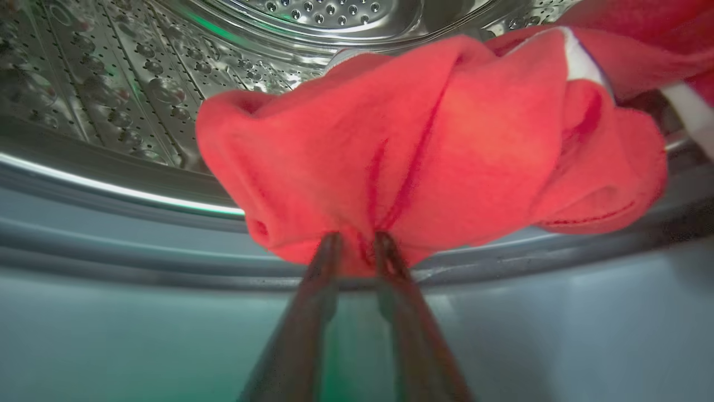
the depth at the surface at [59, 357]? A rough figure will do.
8 centimeters
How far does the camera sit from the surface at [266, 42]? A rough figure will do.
31 centimeters
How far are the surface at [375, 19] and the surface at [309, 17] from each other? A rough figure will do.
7 centimeters
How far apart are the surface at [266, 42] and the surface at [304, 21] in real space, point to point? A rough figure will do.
5 centimeters
